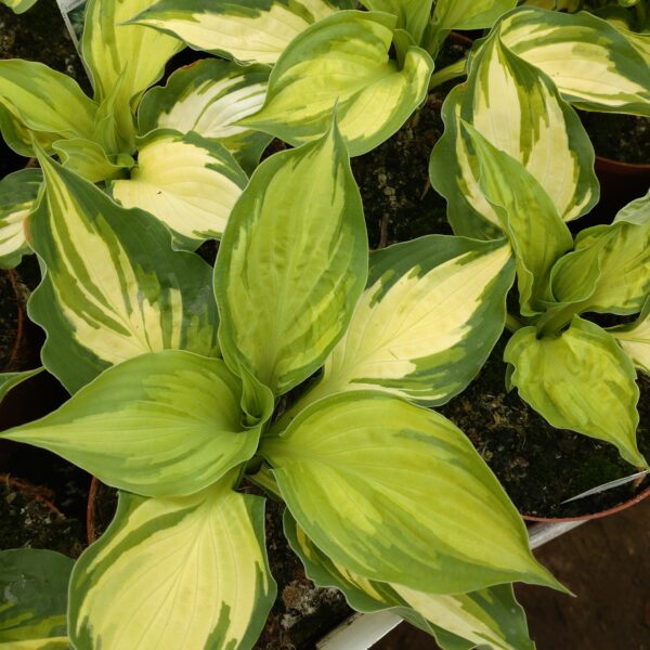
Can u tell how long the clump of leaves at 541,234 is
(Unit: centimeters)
About 23.6 centimeters, I think.

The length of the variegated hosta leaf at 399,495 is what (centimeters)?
It's 12.6 centimeters long.

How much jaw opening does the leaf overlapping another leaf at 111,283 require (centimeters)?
I'd say 7.6 centimeters.

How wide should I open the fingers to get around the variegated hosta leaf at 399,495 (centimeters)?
Close to 7.1 centimeters.

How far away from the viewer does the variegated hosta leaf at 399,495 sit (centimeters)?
Estimated at 43.2 centimeters.

